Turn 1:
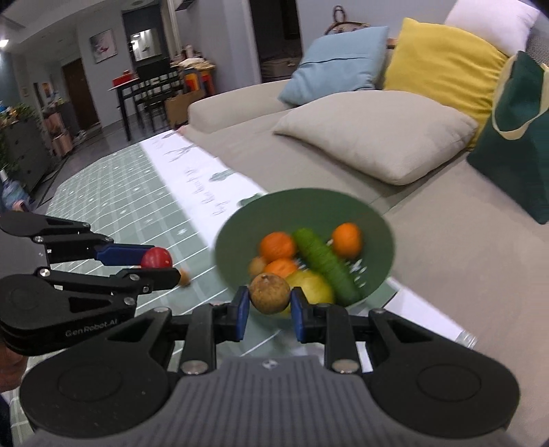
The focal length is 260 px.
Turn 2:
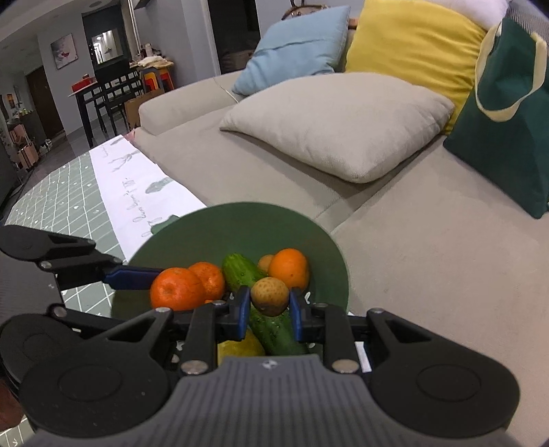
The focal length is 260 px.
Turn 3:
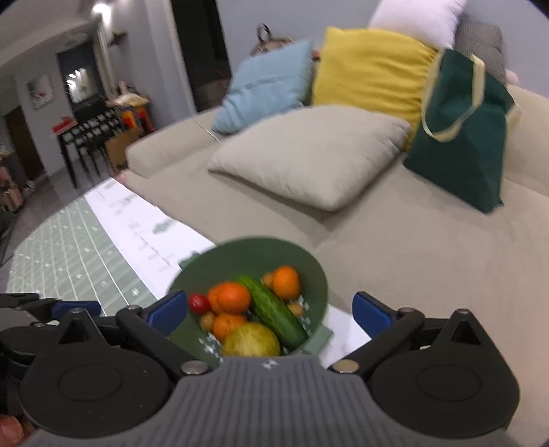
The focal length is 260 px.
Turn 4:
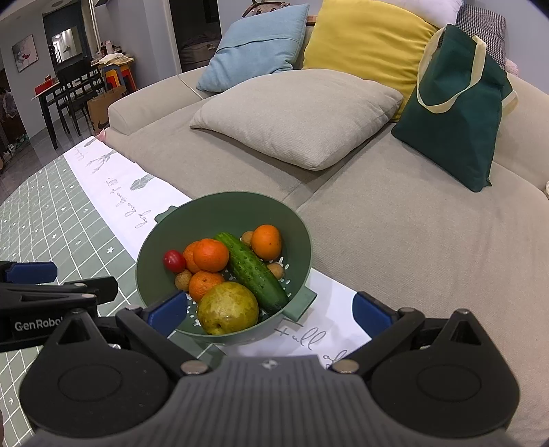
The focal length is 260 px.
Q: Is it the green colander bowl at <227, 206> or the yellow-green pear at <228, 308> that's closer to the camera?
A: the yellow-green pear
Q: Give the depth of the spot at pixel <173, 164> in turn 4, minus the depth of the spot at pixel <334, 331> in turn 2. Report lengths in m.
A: 0.470 m
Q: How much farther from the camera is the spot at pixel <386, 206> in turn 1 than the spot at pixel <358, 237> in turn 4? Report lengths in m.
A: 0.077 m
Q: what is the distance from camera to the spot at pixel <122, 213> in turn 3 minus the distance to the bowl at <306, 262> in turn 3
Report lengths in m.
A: around 0.347 m
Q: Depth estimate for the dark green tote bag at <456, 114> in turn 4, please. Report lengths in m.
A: around 0.334 m
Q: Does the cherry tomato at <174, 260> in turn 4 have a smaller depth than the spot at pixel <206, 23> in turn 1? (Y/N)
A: Y
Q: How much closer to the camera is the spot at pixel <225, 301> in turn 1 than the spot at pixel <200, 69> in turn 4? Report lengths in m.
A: 0.702 m
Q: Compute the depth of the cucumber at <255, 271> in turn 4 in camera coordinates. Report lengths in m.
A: around 0.281 m
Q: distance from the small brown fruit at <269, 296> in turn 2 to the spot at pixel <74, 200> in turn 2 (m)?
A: around 0.638 m
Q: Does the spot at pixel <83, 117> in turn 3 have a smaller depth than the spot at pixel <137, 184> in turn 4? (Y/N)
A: N
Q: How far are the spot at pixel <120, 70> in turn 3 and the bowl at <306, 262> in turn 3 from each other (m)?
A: around 3.937 m
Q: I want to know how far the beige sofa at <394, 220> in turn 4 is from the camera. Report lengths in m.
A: around 0.364 m
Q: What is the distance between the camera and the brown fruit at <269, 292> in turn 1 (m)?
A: around 0.133 m
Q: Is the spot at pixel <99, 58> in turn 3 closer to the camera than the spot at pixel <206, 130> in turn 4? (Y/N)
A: N
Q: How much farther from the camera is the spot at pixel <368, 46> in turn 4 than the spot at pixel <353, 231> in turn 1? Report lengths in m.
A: 0.266 m
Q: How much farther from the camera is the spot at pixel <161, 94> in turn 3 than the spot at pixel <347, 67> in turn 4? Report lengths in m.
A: 1.538 m
